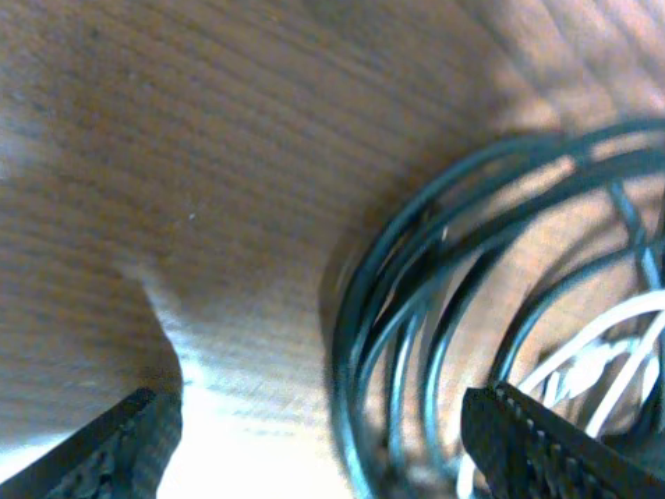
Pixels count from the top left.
Find the depth of the spot at column 212, row 137. A rough figure will do. -> 3 inches
Estimate the camera's range to the spot at column 57, row 361. A rough figure will do. -> 3 inches
Give the depth of the spot at column 332, row 46 relative to the camera. A rough figure will do. -> 4 inches
If I'm looking through this camera, how far away is the spot at column 174, row 156? A rough figure will do. -> 3 inches
Depth-wise, which is further back, the spot at column 566, row 304 or the spot at column 303, row 112? -> The spot at column 566, row 304
The spot at column 89, row 74: less than 6 inches from camera? -> Yep
